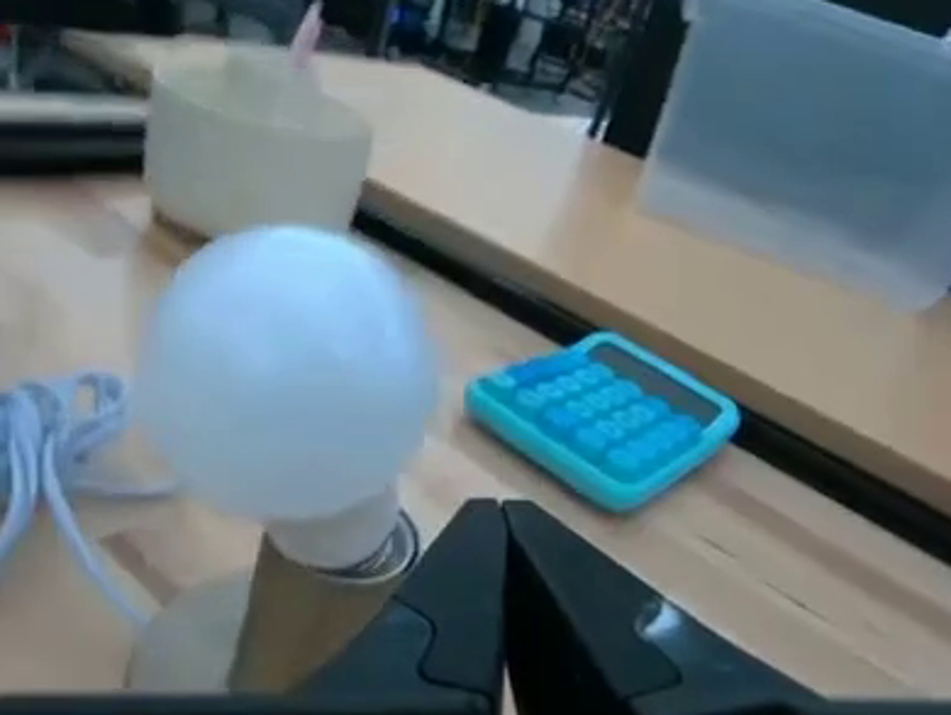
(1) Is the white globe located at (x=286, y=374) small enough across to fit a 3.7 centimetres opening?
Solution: No.
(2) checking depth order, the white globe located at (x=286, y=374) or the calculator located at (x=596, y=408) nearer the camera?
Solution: white globe
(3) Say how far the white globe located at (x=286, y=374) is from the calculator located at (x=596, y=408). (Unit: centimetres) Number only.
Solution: 30.3
